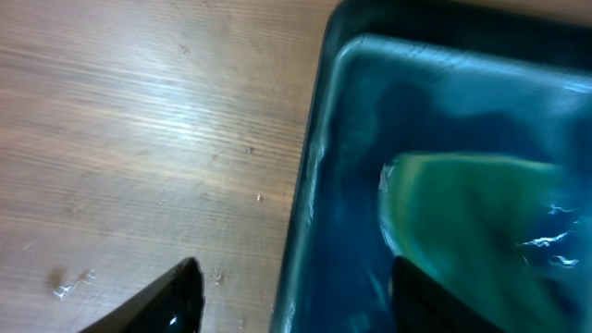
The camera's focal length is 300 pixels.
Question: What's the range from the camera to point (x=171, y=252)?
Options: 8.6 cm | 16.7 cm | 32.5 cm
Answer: 16.7 cm

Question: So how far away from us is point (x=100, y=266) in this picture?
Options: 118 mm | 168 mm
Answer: 168 mm

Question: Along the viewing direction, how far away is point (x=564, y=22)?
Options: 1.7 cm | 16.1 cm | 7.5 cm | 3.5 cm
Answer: 16.1 cm

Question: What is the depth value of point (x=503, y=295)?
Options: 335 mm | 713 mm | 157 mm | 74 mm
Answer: 157 mm

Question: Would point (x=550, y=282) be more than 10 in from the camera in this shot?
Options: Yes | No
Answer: No

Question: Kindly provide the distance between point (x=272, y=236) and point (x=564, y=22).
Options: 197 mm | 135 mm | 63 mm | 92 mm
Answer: 197 mm

